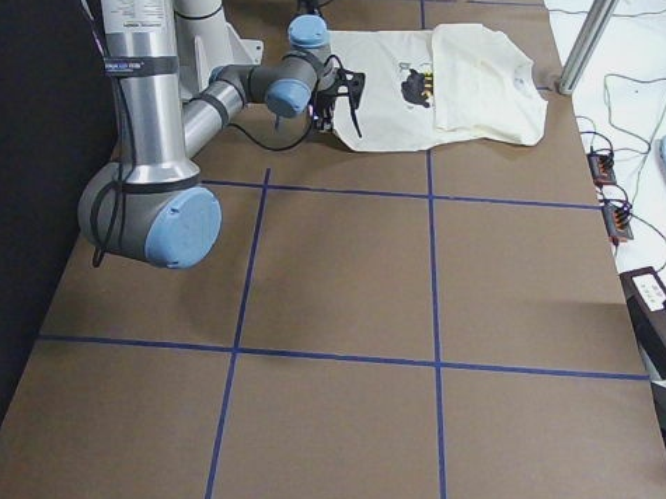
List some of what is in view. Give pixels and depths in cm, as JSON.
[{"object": "far small orange electronics box", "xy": [600, 164], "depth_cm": 138.2}]
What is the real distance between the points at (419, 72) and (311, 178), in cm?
49.0
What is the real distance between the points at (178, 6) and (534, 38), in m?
1.043
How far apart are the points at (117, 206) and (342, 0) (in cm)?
125.6
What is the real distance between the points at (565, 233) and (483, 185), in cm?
21.4
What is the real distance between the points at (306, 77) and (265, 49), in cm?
63.3
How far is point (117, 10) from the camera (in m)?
0.620
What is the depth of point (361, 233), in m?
1.179
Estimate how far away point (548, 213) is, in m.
1.209
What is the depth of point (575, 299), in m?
1.085
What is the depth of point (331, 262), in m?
1.133
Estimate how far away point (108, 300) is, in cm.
108.3
